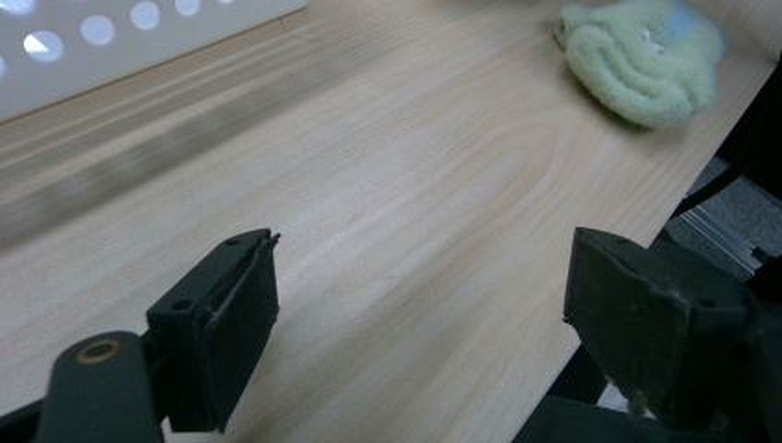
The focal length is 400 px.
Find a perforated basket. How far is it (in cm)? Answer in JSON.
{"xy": [76, 43], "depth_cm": 11.9}
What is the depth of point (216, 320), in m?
0.07
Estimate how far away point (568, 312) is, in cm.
9.3
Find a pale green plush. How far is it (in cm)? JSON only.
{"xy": [642, 45], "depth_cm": 18.8}
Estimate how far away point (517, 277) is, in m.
0.14
